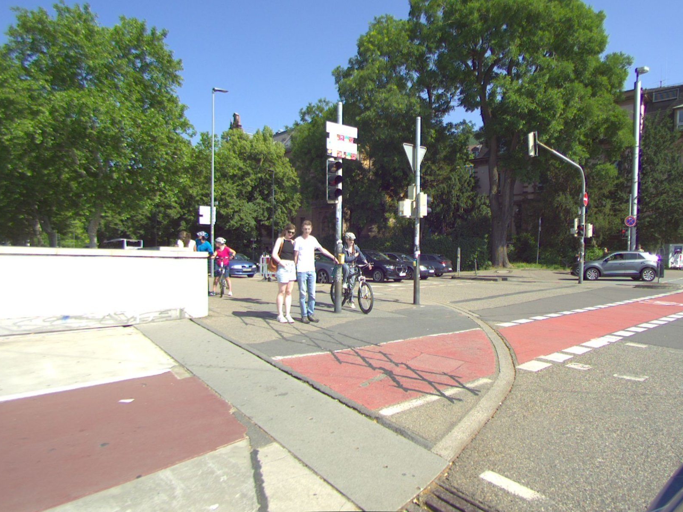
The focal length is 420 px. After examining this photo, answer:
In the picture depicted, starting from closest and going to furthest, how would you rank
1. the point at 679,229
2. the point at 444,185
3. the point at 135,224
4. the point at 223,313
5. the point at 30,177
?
the point at 223,313 → the point at 679,229 → the point at 30,177 → the point at 444,185 → the point at 135,224

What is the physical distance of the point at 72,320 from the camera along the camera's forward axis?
20.3 ft

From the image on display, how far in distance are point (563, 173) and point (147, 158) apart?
30534 millimetres

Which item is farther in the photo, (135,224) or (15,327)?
(135,224)

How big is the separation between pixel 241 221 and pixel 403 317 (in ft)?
127

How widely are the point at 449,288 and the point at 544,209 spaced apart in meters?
16.6

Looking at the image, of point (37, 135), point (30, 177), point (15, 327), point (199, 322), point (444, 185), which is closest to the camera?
point (15, 327)

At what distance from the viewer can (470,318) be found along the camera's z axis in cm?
918

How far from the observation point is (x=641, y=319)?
29.3ft

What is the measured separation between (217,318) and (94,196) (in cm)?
2485

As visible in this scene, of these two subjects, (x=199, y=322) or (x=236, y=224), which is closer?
(x=199, y=322)

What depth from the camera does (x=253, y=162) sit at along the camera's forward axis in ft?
150

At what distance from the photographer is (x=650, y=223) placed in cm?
2751

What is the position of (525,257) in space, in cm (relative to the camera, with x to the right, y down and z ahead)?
(1399, 13, 3159)

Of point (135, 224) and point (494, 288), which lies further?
point (135, 224)

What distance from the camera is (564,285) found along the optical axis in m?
18.1

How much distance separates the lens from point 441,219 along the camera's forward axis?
139ft

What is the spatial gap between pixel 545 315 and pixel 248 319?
652cm

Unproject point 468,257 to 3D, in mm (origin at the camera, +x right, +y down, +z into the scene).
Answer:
(8951, 124, 29602)

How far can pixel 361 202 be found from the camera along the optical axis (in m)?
31.7

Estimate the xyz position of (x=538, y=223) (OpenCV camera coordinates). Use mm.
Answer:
(14076, -2229, 29680)

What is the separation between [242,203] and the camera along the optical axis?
4536cm

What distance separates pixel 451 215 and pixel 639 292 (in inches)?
1091
